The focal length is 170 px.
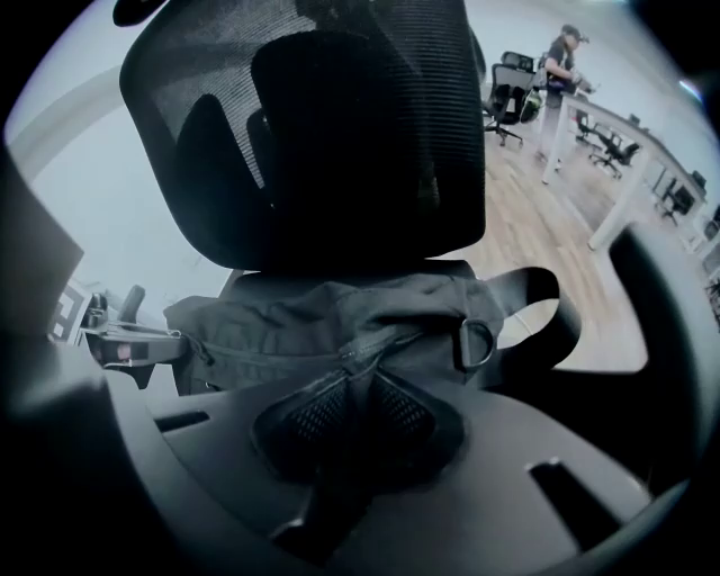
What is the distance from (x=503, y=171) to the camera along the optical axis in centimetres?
100.4

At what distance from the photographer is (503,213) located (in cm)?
80.0

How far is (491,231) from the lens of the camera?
2.480 ft

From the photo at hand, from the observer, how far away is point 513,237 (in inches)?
27.95

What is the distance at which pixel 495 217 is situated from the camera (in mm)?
793

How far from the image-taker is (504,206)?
2.698ft

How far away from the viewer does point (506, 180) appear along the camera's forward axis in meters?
0.94
